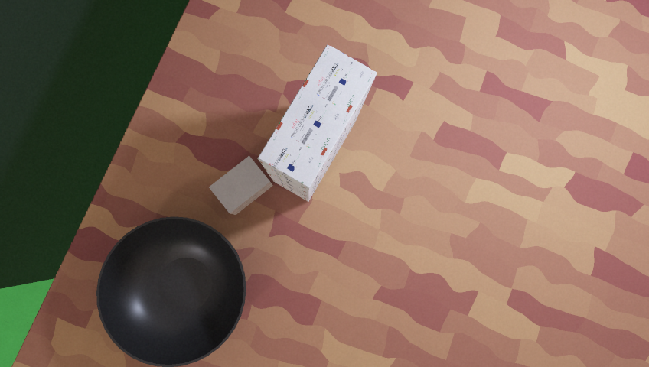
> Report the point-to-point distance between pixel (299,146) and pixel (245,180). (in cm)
Approx. 17 centimeters
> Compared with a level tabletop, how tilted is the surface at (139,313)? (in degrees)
Approx. 43°
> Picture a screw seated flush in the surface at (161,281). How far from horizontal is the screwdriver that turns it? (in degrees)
Approx. 89°
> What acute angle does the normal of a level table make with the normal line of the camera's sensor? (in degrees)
Approx. 7°
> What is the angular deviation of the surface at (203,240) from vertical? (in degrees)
Approx. 48°
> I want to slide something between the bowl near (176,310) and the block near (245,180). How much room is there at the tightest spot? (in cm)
Approx. 3 centimeters
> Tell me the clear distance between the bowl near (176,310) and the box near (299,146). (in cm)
Approx. 10 centimeters
